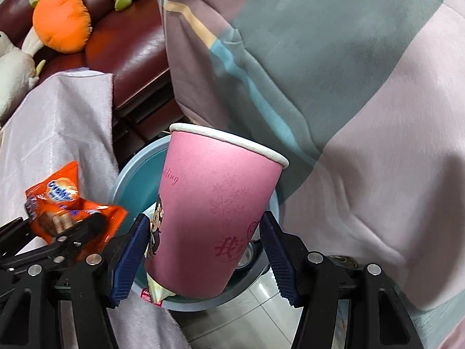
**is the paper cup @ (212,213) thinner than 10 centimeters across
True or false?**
True

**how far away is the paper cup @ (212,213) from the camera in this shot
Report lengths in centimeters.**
9.3 centimeters

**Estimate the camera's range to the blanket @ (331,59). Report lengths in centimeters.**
8.8 centimeters

